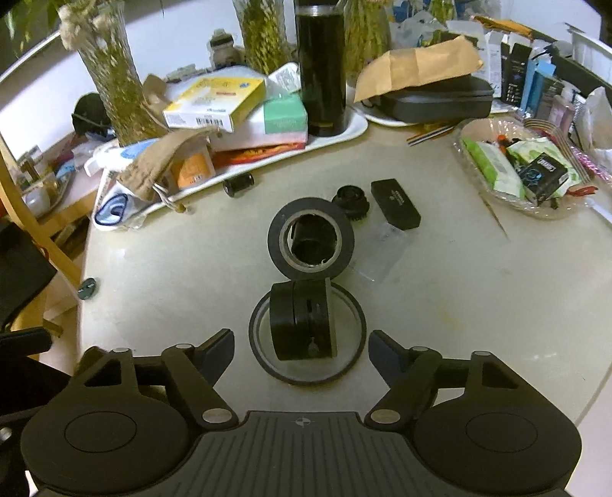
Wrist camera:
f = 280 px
Looking at this photo, what's the depth of the spot at pixel (x=382, y=149)?
Answer:
377 millimetres
For my depth test, please say which of the spot at pixel (x=172, y=272) and the spot at pixel (x=258, y=200) is the farther object.
Answer:
The spot at pixel (x=258, y=200)
From the camera, how far is the spot at pixel (x=416, y=68)?
Answer:
322 millimetres
